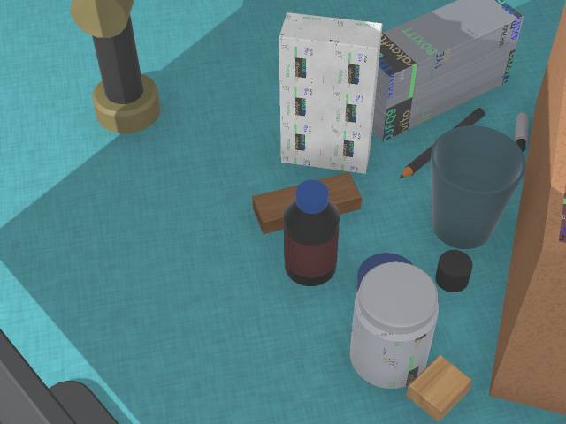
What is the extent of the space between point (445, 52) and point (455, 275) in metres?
0.26

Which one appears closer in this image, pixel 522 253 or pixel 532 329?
pixel 532 329

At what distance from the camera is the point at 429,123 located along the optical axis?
100.9 cm

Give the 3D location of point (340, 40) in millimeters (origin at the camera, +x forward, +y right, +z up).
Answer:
(830, 55, 165)

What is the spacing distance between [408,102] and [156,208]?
301 millimetres

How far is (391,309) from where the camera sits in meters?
0.72

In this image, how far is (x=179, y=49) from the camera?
1.10 meters

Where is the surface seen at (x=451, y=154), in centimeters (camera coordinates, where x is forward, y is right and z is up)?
(87.7, 17.0, 5.9)

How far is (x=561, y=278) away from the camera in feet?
2.08

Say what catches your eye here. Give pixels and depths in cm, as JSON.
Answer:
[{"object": "cap", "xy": [454, 270], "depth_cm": 84.2}, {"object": "cup", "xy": [473, 170], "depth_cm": 89.6}]

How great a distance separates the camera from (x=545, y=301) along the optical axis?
660mm

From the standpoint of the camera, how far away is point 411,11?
44.95 inches

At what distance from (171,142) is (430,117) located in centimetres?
30.2

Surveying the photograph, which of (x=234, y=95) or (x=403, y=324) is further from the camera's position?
(x=234, y=95)

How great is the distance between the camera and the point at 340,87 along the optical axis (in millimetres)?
869

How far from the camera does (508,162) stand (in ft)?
2.82

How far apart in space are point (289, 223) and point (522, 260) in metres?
0.21

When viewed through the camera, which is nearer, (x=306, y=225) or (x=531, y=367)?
(x=531, y=367)
